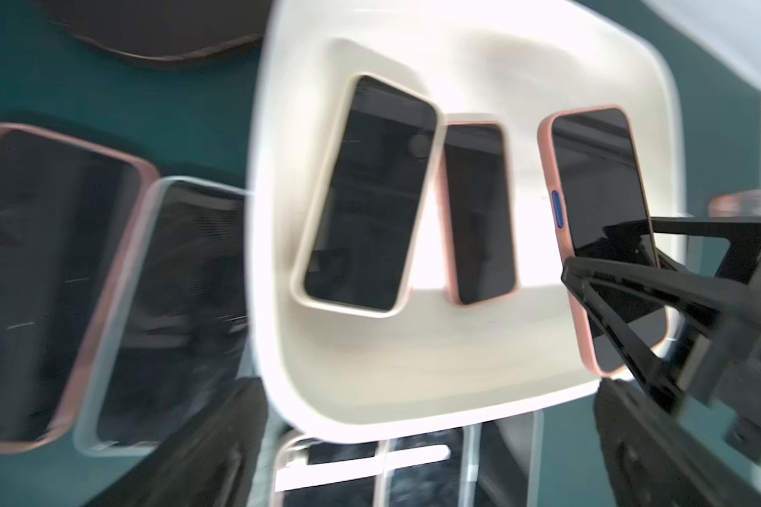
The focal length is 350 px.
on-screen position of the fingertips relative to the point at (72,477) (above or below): above
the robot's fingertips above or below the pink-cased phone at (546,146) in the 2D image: below
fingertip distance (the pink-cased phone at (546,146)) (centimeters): 16.6
